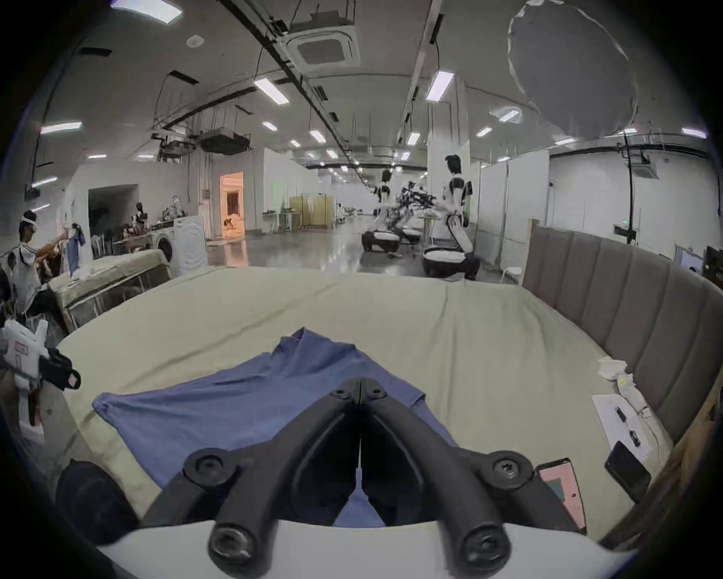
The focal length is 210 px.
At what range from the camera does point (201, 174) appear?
5435 millimetres

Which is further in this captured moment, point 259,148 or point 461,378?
point 259,148

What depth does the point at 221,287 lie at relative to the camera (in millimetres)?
836

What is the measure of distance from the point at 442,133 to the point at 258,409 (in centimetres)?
670.8

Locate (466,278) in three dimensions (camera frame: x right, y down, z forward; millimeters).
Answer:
(1271, -138, 2382)

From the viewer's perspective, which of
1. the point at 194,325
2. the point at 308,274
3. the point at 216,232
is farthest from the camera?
the point at 216,232

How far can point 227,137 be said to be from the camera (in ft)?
14.884

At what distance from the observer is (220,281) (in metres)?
0.917

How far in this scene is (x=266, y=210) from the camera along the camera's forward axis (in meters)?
6.454

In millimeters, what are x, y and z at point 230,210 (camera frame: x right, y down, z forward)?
(-4901, -2975, 6667)

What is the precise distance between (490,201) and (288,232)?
6.319 meters

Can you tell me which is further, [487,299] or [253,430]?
[487,299]

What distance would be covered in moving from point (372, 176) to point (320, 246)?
449.7 centimetres

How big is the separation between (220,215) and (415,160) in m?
7.680

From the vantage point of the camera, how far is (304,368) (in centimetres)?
39.9

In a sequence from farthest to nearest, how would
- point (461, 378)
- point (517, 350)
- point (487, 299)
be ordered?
point (487, 299) > point (517, 350) > point (461, 378)

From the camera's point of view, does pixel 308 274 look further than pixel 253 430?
Yes

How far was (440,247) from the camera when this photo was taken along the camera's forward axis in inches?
102.11

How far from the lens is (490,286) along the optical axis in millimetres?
967

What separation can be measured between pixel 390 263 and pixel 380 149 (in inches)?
260.52

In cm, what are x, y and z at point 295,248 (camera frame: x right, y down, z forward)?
(-142.5, -88.1, 442.0)

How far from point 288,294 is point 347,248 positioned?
12.295 ft

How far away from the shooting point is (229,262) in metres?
3.341
